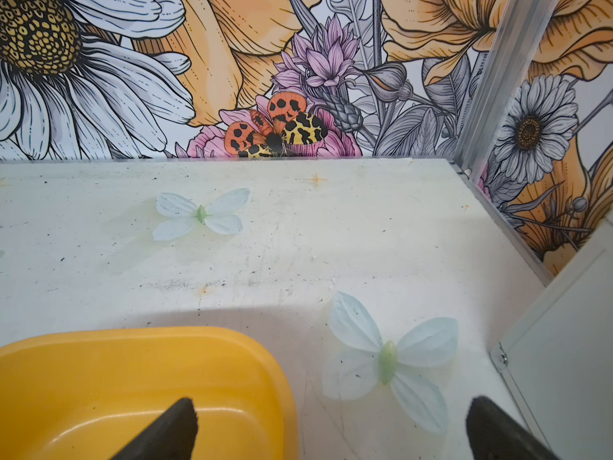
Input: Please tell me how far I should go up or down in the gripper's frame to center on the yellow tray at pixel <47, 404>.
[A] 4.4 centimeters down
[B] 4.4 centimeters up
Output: A
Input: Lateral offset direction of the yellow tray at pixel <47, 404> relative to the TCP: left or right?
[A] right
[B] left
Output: B
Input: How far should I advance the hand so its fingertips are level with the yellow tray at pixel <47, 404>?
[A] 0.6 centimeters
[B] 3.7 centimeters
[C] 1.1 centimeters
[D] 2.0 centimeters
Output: B
